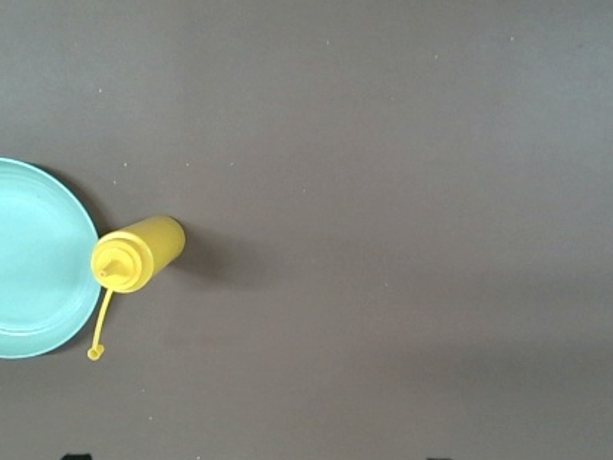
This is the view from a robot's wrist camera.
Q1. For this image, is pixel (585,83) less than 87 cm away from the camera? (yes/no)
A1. yes

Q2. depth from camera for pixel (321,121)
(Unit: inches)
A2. approximately 22 in

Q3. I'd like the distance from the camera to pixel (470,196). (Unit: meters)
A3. approximately 0.56 m

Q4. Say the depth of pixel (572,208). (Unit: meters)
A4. approximately 0.56 m

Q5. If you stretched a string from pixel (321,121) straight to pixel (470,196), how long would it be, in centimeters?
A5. approximately 16 cm

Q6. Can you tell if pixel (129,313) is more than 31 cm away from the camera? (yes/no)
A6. yes

